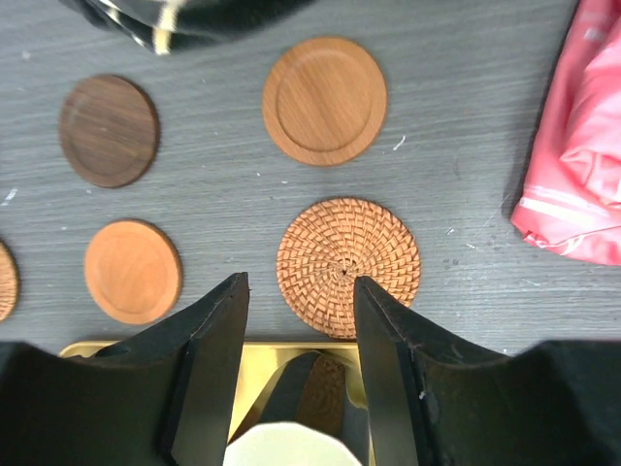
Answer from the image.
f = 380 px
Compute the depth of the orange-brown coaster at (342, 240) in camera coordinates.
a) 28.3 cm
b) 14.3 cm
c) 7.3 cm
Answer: a)
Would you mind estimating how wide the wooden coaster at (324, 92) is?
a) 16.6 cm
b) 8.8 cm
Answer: b)
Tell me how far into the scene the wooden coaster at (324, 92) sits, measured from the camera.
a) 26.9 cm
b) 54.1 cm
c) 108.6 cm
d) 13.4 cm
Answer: a)
